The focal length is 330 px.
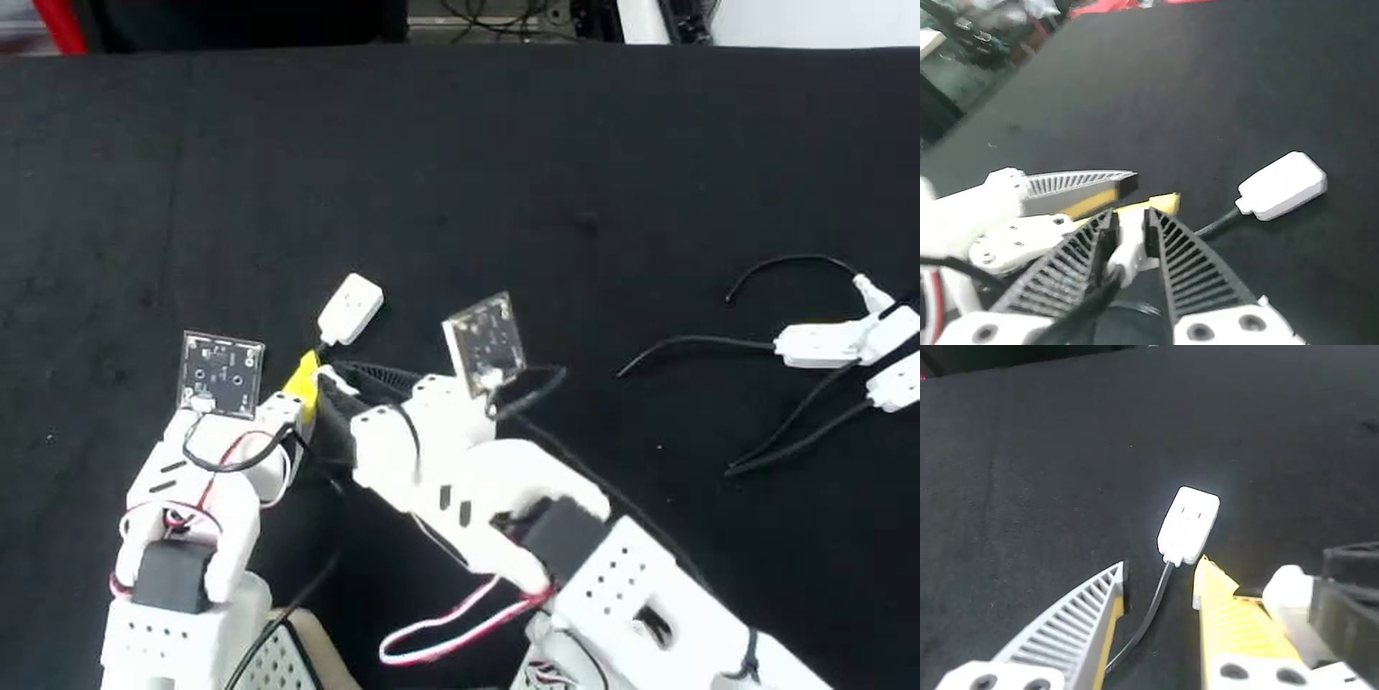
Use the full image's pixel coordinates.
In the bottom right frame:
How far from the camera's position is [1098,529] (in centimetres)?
27.4

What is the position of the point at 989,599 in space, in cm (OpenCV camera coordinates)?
(-11.0, 6.2, 23.7)

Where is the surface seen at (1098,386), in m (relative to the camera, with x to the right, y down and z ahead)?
(-0.055, -0.164, 0.421)

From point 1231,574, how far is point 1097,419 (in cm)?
23.3

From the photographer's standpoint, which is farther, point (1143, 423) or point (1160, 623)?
point (1143, 423)

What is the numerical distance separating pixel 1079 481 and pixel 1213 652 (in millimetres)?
249

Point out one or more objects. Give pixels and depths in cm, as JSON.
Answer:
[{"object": "white socket", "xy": [1189, 525], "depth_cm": 23.7}, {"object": "table", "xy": [1027, 453], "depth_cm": 34.0}]

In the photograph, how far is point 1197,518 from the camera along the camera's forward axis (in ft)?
0.787

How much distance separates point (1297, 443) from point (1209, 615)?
0.294 meters

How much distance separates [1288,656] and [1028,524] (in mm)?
241

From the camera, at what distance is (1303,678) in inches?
2.85

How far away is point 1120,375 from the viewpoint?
1.428 feet

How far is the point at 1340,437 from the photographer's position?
343mm

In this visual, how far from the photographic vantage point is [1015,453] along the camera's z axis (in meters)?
0.341

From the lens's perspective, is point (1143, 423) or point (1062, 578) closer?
point (1062, 578)

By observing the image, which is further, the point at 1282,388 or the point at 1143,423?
the point at 1282,388

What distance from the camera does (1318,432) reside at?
0.348 m

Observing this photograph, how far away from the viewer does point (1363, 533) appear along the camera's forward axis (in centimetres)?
26.4
